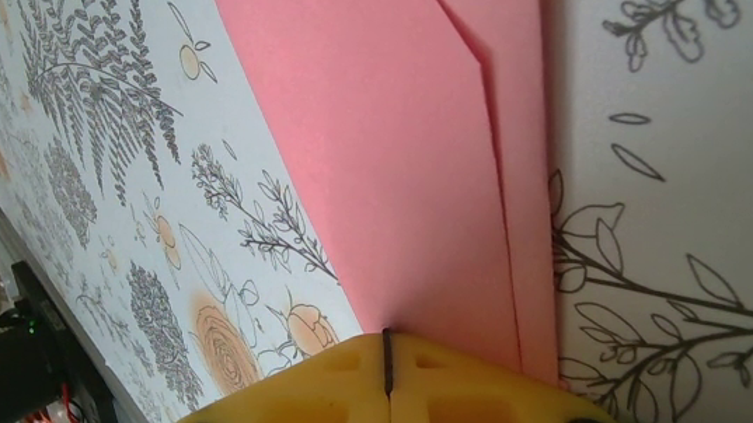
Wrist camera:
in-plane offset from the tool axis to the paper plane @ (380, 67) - 0.002 meters left; 0.051 meters up
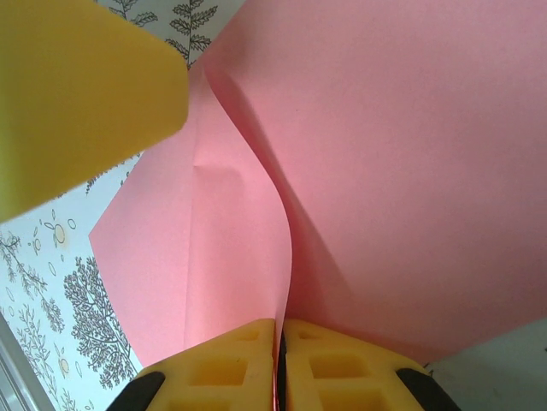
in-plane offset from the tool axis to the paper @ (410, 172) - 0.027 meters right; 0.048 meters up
